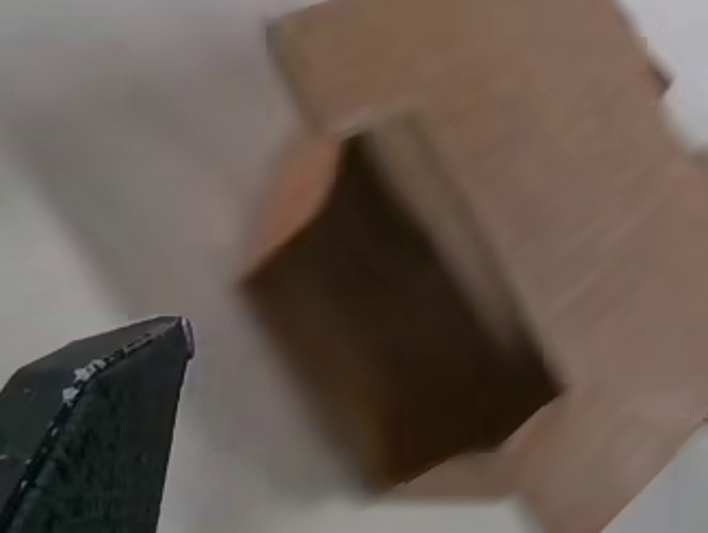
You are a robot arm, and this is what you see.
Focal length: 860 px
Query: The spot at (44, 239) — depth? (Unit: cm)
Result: approx. 14.3 cm
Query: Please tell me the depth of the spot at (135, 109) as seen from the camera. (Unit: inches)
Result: approx. 6.6 in
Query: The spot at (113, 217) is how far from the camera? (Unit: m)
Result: approx. 0.153 m
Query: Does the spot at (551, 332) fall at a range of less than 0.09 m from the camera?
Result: nope
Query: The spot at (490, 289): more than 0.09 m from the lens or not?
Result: yep
